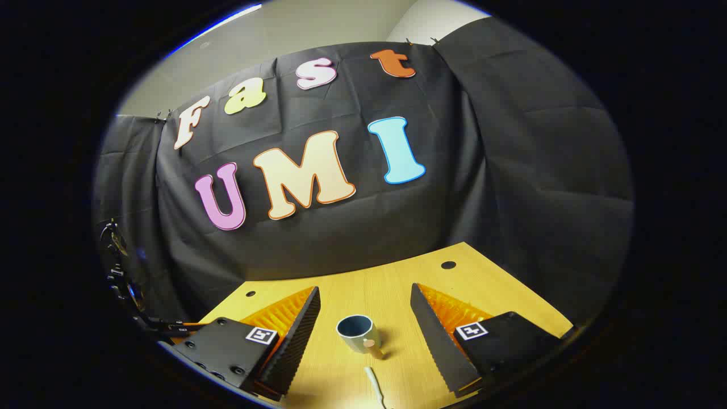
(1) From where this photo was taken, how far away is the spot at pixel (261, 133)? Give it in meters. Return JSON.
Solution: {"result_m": 0.606}
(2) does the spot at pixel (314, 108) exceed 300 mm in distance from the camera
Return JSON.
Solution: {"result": true}
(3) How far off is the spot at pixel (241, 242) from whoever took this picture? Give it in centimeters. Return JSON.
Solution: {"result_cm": 67.4}
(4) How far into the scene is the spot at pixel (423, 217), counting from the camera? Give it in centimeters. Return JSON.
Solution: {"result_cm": 70.1}
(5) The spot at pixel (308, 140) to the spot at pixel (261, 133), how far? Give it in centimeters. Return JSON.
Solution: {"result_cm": 21.2}
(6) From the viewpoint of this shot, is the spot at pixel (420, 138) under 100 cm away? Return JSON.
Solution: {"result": true}
